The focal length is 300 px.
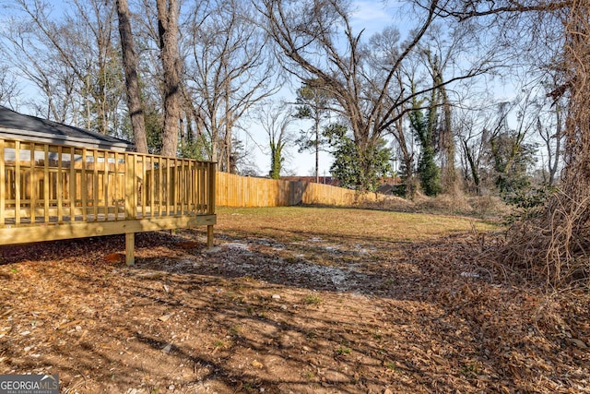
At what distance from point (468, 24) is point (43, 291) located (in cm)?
725

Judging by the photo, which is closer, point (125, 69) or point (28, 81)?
point (125, 69)

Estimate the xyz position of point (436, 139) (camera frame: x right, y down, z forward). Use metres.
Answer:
(10.74, -4.34, 23.02)

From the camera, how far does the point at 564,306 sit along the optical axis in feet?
8.32

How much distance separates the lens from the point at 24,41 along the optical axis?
54.9 feet

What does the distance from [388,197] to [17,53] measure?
22929mm

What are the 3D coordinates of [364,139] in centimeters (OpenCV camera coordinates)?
(414, -340, 1805)

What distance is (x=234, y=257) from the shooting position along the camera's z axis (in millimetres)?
4605

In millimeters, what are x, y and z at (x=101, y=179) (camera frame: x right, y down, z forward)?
(-4532, -411, 7117)

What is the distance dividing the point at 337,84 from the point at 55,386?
55.0 ft

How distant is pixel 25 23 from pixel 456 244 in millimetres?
22429

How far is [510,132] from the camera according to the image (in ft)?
72.4

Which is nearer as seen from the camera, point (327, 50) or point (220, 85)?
point (327, 50)

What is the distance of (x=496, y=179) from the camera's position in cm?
1961

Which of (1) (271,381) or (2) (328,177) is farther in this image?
(2) (328,177)

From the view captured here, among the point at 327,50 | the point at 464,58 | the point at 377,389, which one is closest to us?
the point at 377,389

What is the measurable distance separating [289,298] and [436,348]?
4.52 feet

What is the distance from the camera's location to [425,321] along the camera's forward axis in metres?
2.60

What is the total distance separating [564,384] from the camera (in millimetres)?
1761

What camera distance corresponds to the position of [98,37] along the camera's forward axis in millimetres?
16969

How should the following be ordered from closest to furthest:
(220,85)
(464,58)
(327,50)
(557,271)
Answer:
(557,271)
(464,58)
(327,50)
(220,85)

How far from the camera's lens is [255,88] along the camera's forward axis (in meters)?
21.6

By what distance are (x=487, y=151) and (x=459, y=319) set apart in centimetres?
2590
